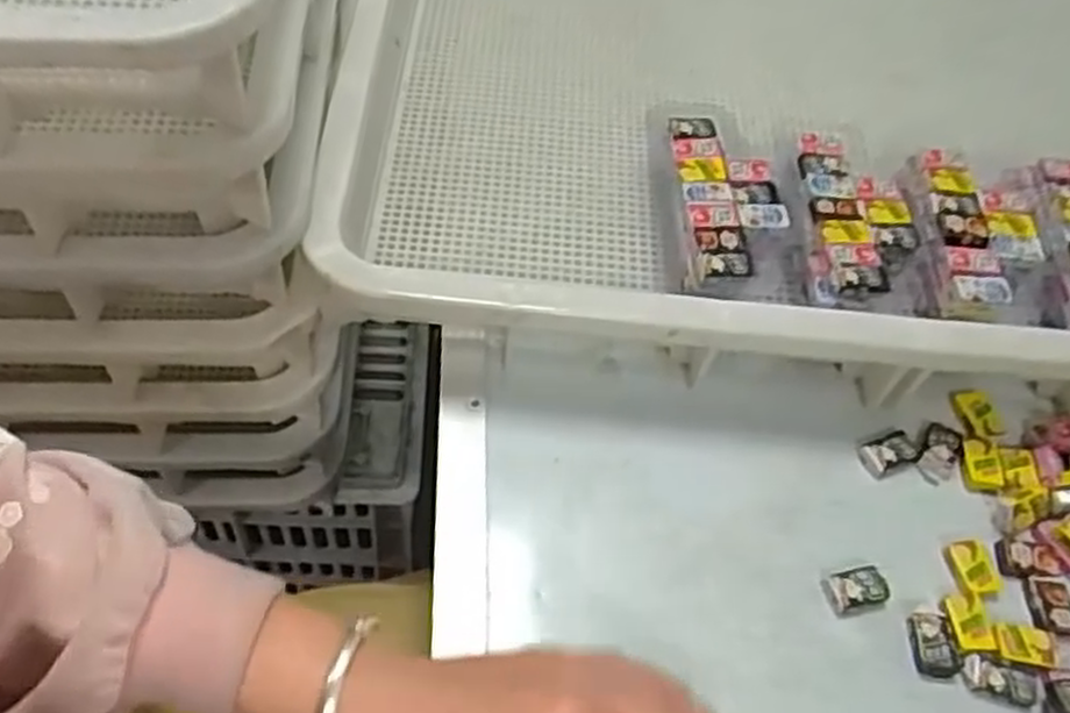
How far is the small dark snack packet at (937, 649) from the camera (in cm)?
41.0
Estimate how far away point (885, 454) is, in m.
0.467
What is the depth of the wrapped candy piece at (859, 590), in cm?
42.5
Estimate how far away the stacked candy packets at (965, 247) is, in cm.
49.1
